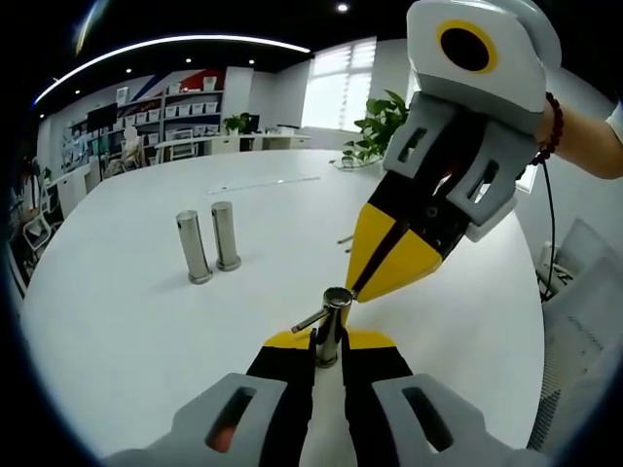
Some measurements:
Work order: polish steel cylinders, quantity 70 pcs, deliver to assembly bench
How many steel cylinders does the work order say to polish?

The work order calls for 70 pcs to be polished.

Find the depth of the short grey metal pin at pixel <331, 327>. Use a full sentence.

The distance between the camera and the short grey metal pin at pixel <331, 327> comes out to 9.9cm.

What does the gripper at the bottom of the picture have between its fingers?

It is holding a shiny metal cylinder upright between its yellow-tipped fingers.

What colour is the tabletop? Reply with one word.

White

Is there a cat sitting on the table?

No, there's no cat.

